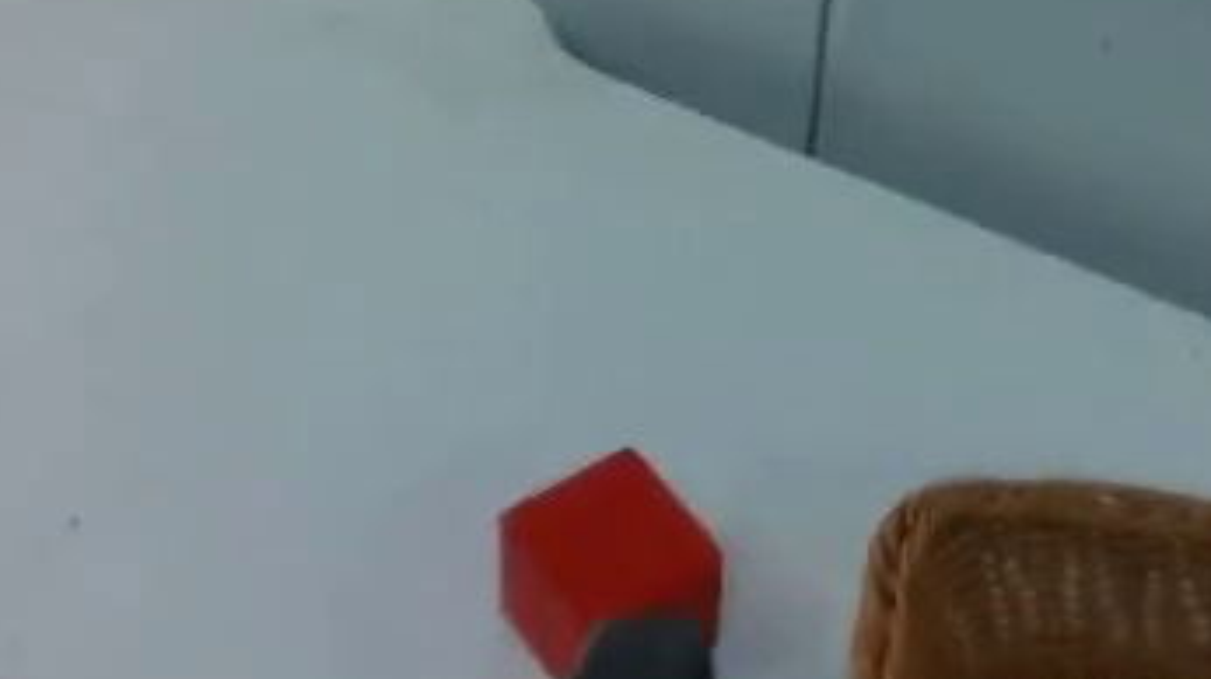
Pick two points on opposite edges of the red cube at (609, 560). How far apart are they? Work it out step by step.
Physical span ~ 6.4 cm
Edge pixels: (503, 586), (711, 537)
Apparent span = sqrt((711 - 503)**2 + (586 - 537)**2) = 214 px
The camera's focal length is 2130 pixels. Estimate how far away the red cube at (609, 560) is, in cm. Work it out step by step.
Depth = focal length * physical span / apparent span = 2130 * 6.4 / 214 = 63.7 cm
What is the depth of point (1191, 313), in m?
0.777
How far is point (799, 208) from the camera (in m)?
0.802
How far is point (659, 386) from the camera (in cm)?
72.6
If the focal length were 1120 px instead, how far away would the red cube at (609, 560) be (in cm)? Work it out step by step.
Depth = focal length * physical span / apparent span = 1120 * 6.4 / 214 = 33.5 cm
